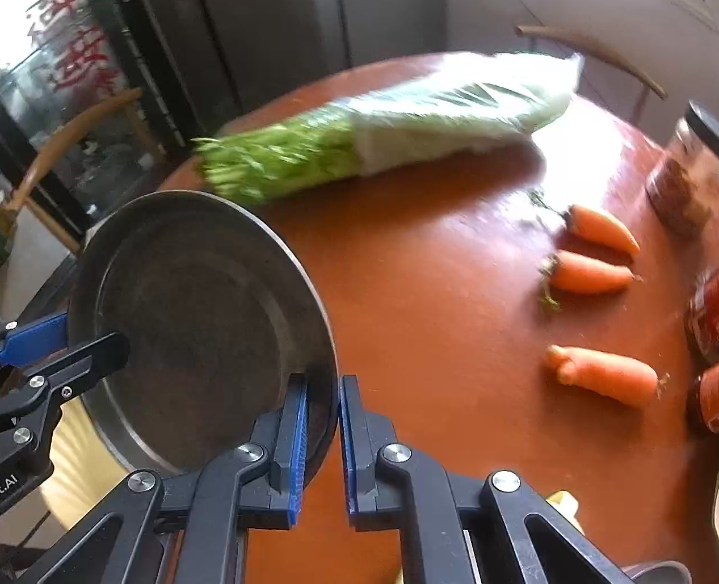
Is the camera more than 20 cm away from the point at (266, 416)? True or false?
False.
Is the camera more than 10 cm away from the point at (596, 339)? True or false?
True.
Is the camera more than 300 cm away from the point at (34, 282)? True or false?
False.
